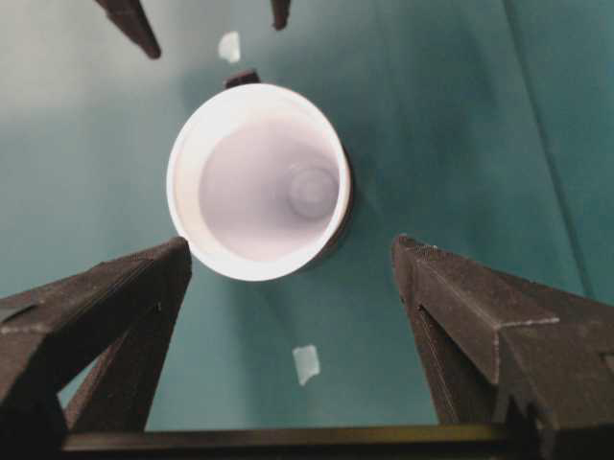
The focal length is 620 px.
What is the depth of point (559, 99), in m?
0.34
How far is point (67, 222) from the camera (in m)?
0.35
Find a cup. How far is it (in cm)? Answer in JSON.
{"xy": [258, 182], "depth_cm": 31.2}
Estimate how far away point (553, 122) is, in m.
0.34
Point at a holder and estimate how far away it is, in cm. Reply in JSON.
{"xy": [343, 216], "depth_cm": 26.0}
